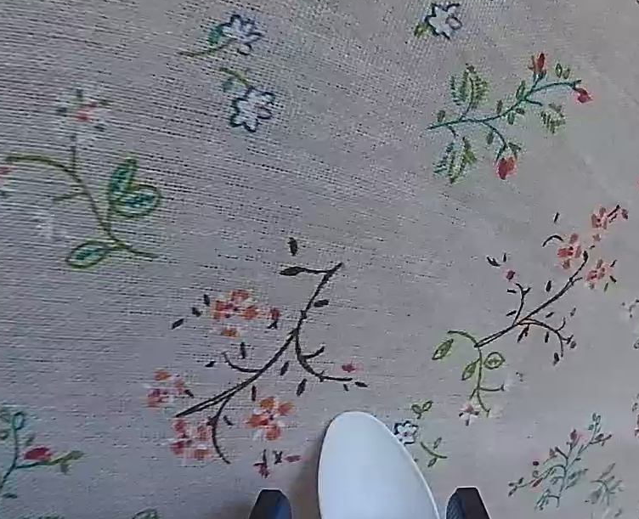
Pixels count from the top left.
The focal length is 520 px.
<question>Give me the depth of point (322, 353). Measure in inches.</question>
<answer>around 4.1 inches</answer>
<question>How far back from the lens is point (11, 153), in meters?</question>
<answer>around 0.069 meters</answer>
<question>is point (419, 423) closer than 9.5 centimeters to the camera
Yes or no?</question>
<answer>no</answer>
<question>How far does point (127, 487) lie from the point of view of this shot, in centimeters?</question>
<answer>around 9.2 centimeters</answer>
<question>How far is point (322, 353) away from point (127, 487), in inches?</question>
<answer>around 1.9 inches</answer>
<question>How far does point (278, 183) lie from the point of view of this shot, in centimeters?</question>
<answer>around 9.0 centimeters</answer>
